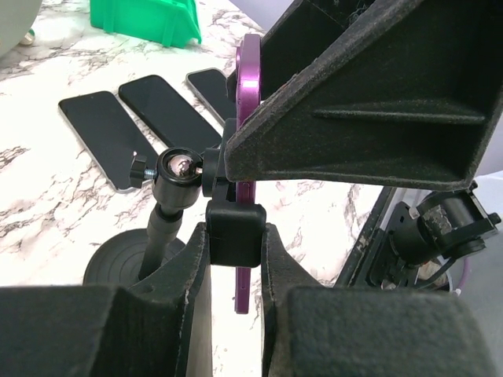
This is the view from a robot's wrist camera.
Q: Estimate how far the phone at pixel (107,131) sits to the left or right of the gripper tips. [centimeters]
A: left 17.5 cm
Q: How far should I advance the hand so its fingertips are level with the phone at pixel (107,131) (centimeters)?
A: 22.0 cm
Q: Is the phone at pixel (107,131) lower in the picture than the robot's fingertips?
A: no
